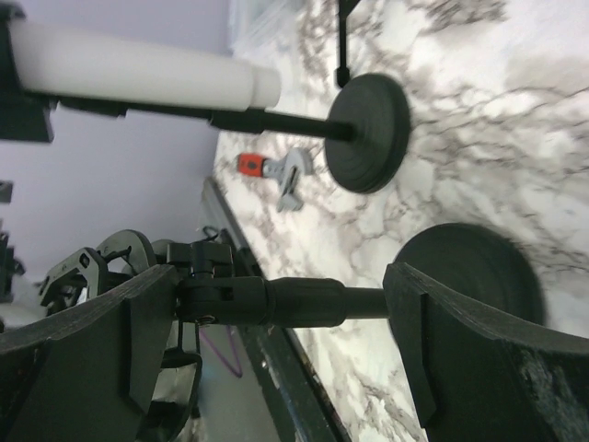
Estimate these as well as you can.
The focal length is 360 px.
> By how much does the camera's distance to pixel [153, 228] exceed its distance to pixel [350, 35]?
My estimate is 50 cm.
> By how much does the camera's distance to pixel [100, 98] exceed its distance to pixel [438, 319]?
My estimate is 13 cm.
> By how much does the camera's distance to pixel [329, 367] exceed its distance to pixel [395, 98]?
My estimate is 10 cm.
